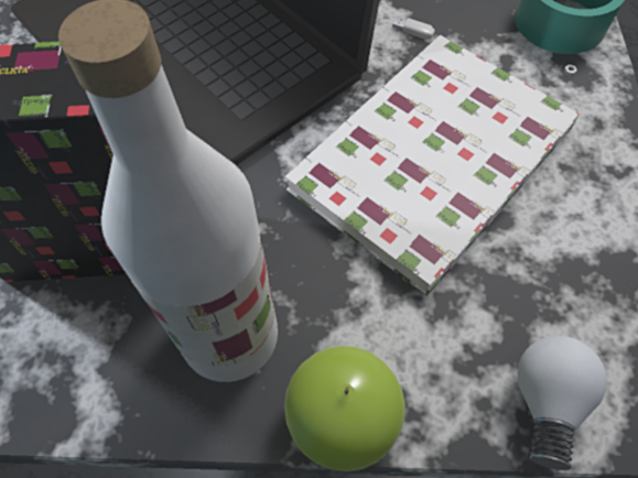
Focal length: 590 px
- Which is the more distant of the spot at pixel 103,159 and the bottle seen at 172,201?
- I'd go with the spot at pixel 103,159.
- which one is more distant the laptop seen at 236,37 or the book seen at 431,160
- The farther one is the laptop.
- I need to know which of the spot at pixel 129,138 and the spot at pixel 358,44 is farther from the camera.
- That would be the spot at pixel 358,44.
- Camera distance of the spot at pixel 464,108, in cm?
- Its depth is about 53.9 cm.
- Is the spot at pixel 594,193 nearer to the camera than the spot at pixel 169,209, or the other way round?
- The spot at pixel 169,209 sits closer.
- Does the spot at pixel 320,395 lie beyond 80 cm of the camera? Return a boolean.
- False
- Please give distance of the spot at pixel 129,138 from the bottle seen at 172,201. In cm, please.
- Approximately 3.9 cm.
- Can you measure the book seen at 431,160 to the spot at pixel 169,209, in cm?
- Looks like 30.9 cm.
